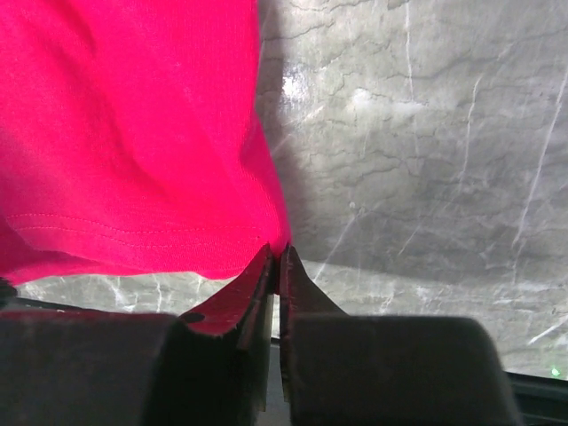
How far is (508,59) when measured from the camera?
0.097m

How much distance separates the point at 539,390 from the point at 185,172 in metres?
0.198

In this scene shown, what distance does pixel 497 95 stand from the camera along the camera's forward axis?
0.102 meters

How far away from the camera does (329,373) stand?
0.030 m

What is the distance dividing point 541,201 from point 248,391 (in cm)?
11.4

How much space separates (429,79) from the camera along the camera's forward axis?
0.104 m

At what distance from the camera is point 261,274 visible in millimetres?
107

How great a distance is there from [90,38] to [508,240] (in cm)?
16.2

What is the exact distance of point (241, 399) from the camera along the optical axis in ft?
0.213

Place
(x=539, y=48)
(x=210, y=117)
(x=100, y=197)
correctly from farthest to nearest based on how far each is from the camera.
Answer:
(x=100, y=197), (x=210, y=117), (x=539, y=48)

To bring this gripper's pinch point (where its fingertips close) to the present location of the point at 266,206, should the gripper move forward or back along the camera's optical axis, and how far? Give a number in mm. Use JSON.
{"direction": "back", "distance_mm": 18}

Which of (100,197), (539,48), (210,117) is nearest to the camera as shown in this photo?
(539,48)

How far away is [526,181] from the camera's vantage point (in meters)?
0.115

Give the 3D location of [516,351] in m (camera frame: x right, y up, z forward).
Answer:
(0.104, -0.065, 0.160)

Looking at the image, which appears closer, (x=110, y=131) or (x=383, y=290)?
(x=110, y=131)

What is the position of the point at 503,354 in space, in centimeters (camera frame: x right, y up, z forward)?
(10.0, -6.7, 16.2)

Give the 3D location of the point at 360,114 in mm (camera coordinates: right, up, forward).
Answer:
(23, 31, 114)

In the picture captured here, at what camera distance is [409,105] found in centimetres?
10.9

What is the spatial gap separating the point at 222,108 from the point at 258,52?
0.069 ft

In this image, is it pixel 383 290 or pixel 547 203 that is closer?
pixel 547 203

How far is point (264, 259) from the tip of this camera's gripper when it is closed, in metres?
0.027

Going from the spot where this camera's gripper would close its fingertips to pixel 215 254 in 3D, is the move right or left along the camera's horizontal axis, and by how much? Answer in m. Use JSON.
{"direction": "left", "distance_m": 0.028}

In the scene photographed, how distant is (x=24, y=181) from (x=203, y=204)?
0.083 metres

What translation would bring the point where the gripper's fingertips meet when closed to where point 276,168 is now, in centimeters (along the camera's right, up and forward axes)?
(0.0, 3.5, -1.8)

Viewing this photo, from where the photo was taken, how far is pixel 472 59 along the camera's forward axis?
0.323 feet

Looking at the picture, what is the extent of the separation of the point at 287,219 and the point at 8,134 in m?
0.117
